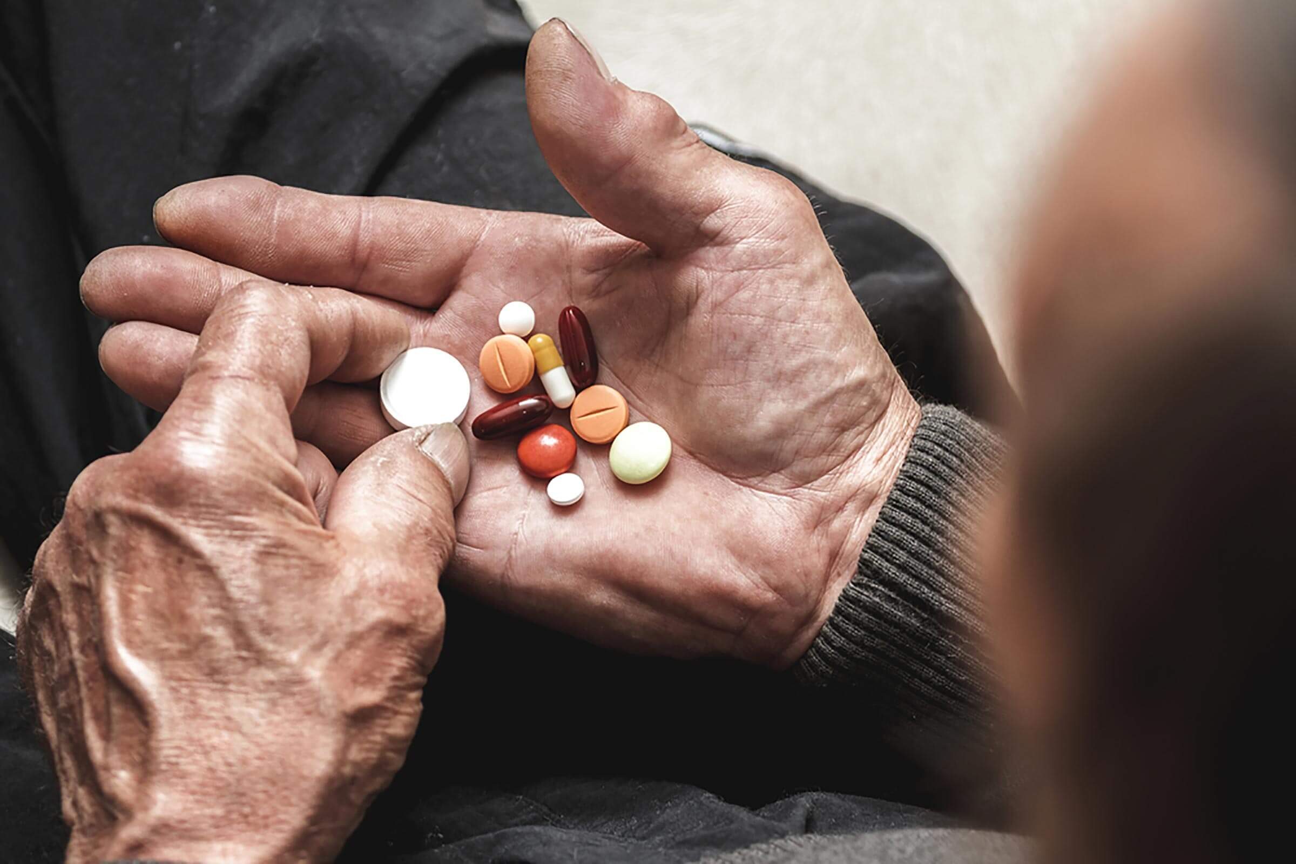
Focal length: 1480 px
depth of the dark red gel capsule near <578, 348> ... 35.5 centimetres
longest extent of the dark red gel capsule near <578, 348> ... 2.0 centimetres
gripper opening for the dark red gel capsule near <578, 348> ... 0.7 centimetres
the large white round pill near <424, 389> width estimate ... 2.1 centimetres
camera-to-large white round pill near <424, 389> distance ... 34.6 centimetres
